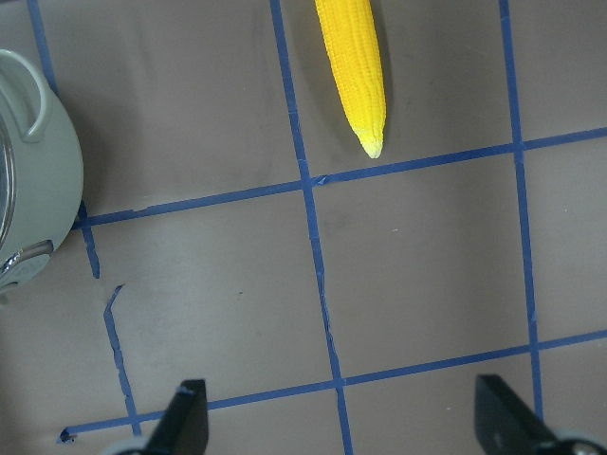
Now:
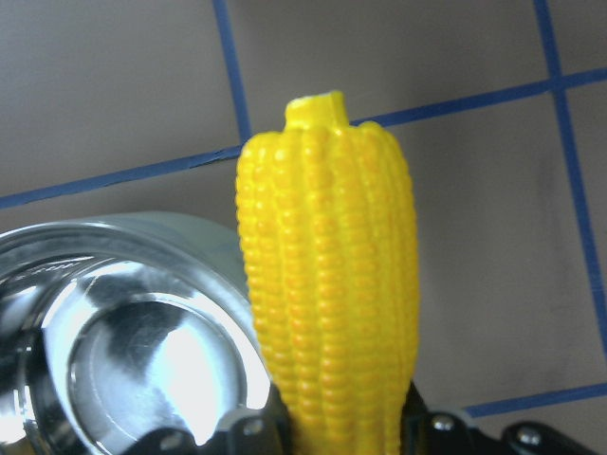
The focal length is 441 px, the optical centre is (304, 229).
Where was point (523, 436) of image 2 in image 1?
on the gripper
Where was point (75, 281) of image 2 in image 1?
out of view
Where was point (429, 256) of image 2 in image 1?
[171, 82]
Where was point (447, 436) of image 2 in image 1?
on the gripper
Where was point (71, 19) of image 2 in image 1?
out of view
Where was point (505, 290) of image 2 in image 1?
[227, 110]
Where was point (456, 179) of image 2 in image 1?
[190, 22]
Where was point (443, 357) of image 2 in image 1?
[182, 160]
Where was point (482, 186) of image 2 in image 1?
[209, 28]
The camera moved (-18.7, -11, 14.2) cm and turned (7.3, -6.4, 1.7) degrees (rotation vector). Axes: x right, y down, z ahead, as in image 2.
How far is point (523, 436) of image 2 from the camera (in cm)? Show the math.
Same point in image 1: it moves with the camera, so can't triangulate
Depth ≈ 10.4 cm
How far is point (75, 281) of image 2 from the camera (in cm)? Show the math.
Same point in image 1: out of view, so can't triangulate
Depth ≈ 28.0 cm
